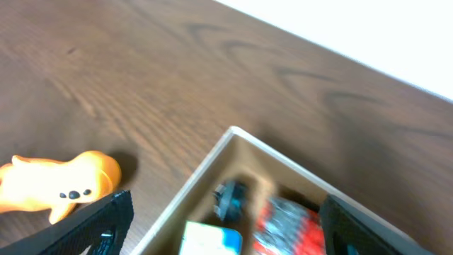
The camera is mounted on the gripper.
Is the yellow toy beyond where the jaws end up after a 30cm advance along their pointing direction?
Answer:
no
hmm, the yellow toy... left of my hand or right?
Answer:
left
